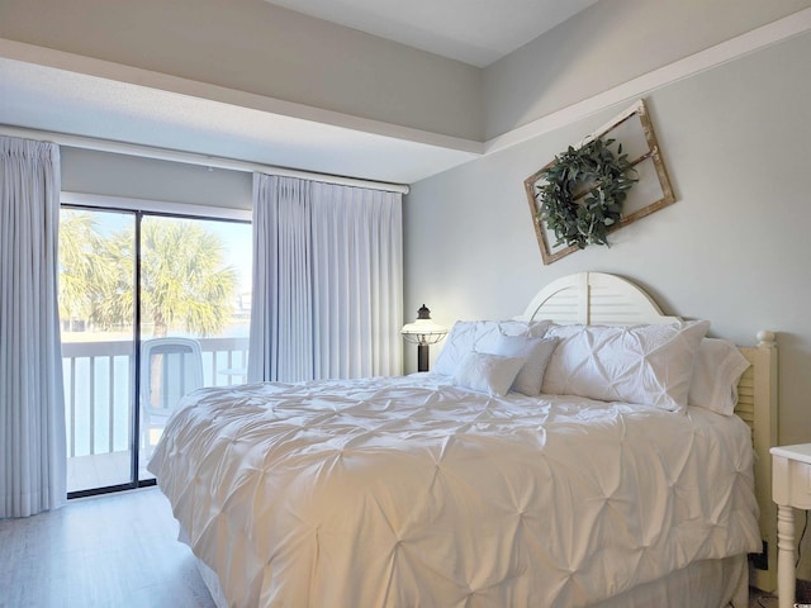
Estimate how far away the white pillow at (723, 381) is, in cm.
237.3
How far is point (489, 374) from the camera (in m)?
2.80
